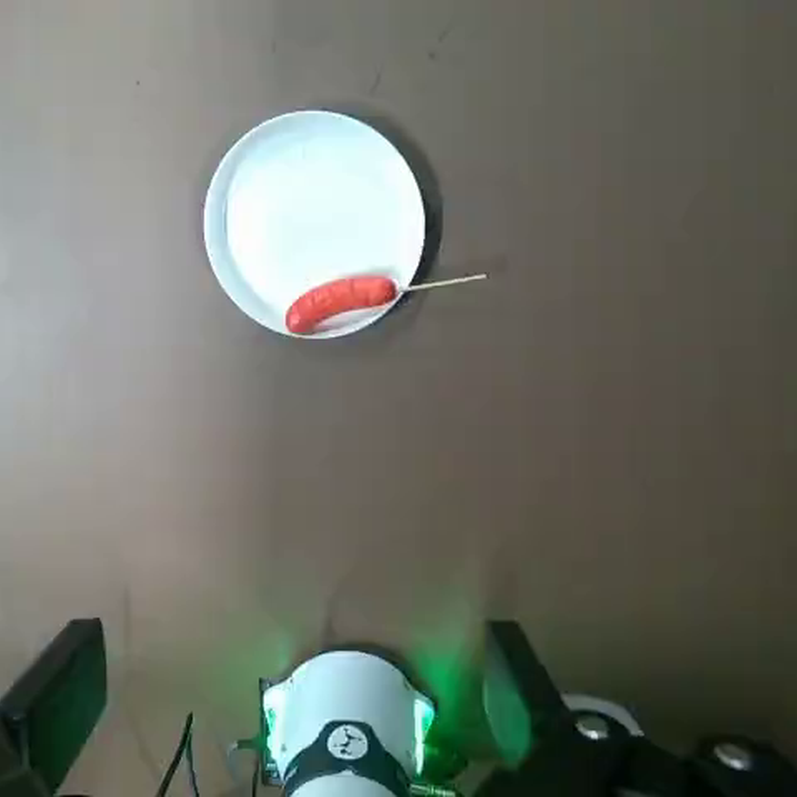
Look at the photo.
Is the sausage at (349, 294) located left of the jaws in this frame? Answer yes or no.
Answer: No
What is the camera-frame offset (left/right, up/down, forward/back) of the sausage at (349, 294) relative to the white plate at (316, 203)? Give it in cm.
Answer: 2.8 right, then 7.7 down, then 0.1 back
